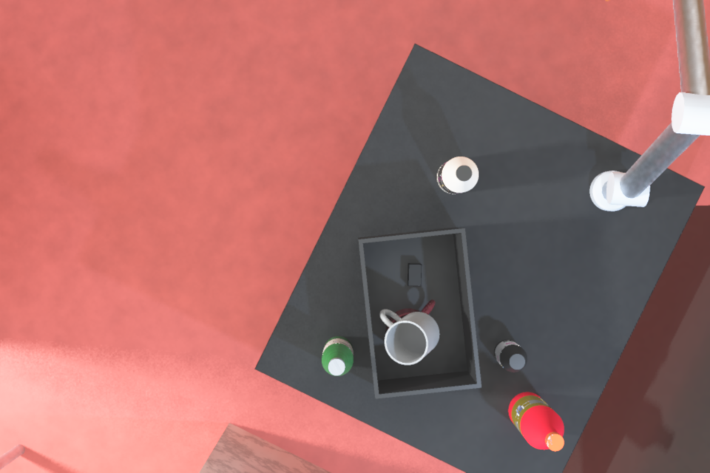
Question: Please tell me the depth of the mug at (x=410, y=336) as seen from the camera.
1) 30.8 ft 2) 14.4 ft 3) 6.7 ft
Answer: 3

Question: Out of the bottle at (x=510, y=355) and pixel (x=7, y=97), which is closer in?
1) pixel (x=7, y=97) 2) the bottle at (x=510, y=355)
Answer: 2

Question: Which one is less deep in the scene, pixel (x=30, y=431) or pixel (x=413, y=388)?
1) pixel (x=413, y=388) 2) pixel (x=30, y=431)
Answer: 1

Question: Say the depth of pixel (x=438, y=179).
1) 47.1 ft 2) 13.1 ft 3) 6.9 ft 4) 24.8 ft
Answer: 3

